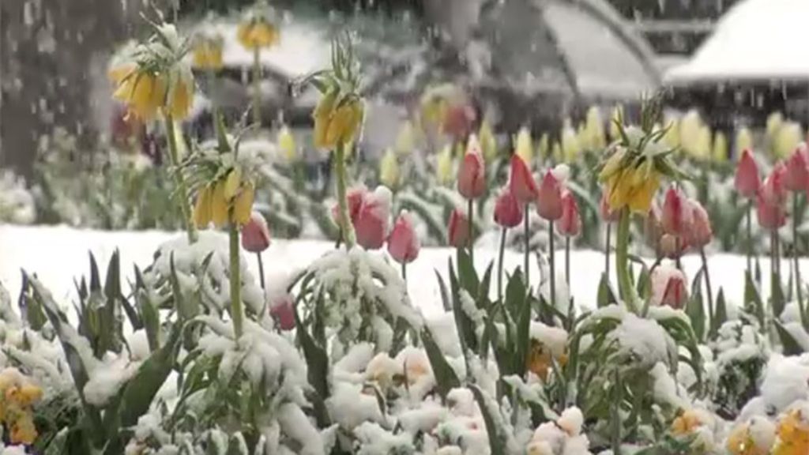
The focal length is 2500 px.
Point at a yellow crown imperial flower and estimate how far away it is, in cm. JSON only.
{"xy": [155, 76], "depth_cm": 268.9}
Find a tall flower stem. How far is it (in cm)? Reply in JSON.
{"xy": [179, 178], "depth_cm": 266.7}
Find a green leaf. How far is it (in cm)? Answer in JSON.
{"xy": [439, 364], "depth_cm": 265.4}
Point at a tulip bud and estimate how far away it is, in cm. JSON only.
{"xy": [472, 171], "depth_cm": 295.9}
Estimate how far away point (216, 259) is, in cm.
278.9
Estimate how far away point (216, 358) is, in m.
2.48
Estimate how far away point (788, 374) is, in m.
2.63
